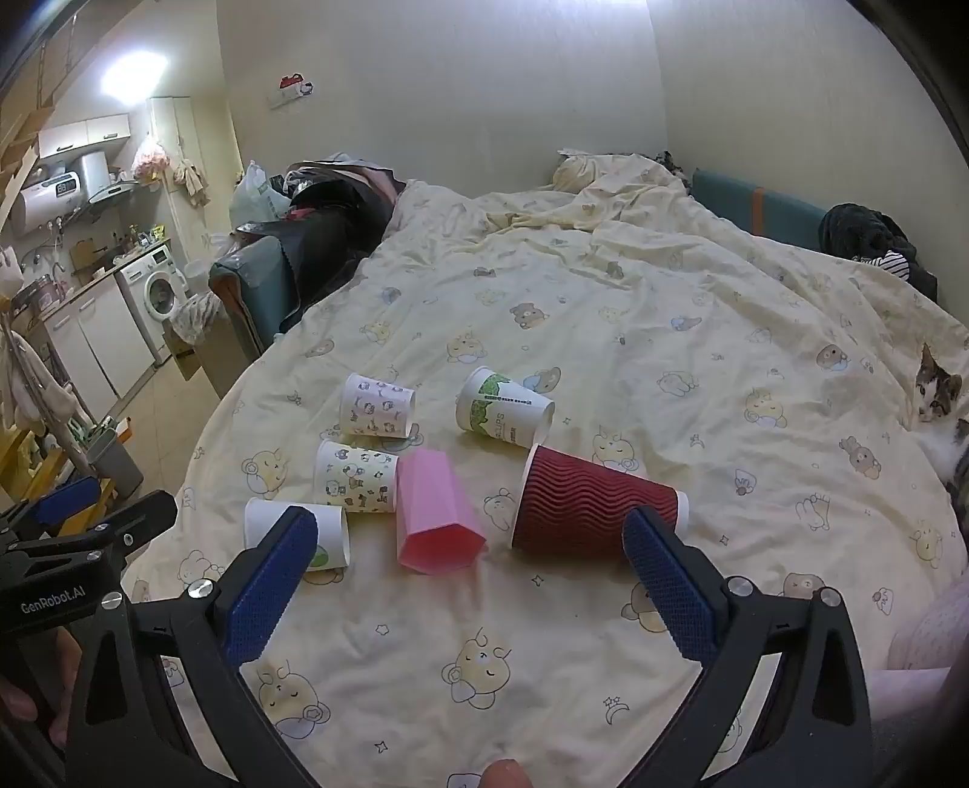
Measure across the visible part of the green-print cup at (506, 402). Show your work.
Real size ≈ 5.8 cm
Endpoints: (496, 438), (513, 381)
Size in the image = √((513 - 496)² + (438 - 381)²) = 59 px
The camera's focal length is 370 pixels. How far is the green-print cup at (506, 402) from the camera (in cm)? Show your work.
Depth = focal length · real size / size in the image = 370 · 5.8 / 59 = 36.4 cm
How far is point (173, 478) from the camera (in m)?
1.115
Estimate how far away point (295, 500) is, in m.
0.349
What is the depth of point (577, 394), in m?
0.407
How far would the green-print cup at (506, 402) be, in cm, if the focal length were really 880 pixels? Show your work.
Depth = focal length · real size / size in the image = 880 · 5.8 / 59 = 86.5 cm
